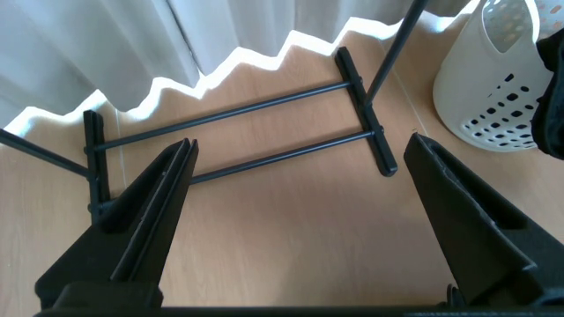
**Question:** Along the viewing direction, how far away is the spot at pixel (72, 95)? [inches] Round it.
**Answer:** 30 in

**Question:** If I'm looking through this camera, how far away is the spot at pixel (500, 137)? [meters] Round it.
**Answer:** 0.68 m

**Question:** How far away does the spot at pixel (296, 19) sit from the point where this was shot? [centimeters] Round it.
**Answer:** 83 cm

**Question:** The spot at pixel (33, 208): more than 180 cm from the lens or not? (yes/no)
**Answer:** no

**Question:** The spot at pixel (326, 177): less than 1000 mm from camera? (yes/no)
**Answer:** yes

